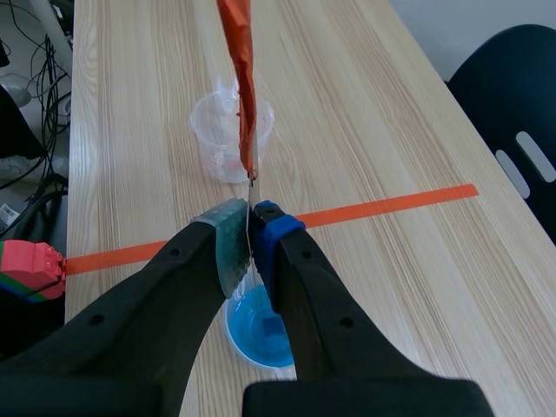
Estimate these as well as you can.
<question>How big is the depth gap between the spot at pixel (23, 49) and the spot at pixel (238, 404) in cm?</question>
<answer>approximately 92.9cm</answer>
<question>Estimate the camera's range to the spot at pixel (8, 283). (in cm)</question>
<answer>approximately 34.6cm</answer>
<question>How much is the distance from the spot at pixel (464, 139) to the spot at pixel (351, 26) in cm?</question>
<answer>approximately 30.9cm</answer>
<question>How far back from the lens is the spot at pixel (520, 31) in cm?</question>
<answer>approximately 57.8cm</answer>
<question>Seen from the camera, which is farther off, the spot at pixel (464, 139) or the spot at pixel (351, 26)?</question>
<answer>the spot at pixel (351, 26)</answer>
<question>Find the distance between the spot at pixel (401, 96) and the camera. (in cm)</question>
<answer>approximately 56.2cm</answer>
<question>The spot at pixel (238, 404) and the spot at pixel (8, 283): distance in cm?</question>
<answer>approximately 26.7cm</answer>
